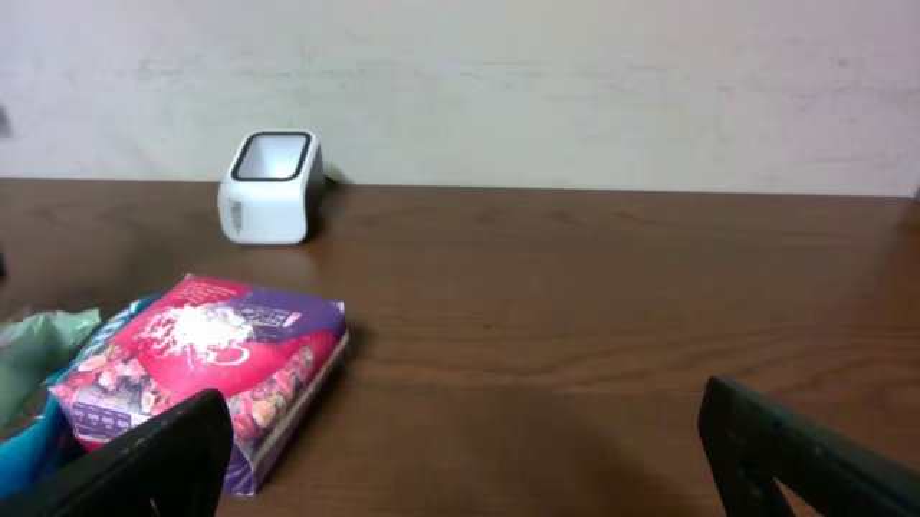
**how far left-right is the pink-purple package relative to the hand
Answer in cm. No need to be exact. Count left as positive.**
13

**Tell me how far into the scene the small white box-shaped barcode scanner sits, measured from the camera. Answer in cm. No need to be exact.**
46

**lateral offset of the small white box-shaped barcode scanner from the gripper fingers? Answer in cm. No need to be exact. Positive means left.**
19

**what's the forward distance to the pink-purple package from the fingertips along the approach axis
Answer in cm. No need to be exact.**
15

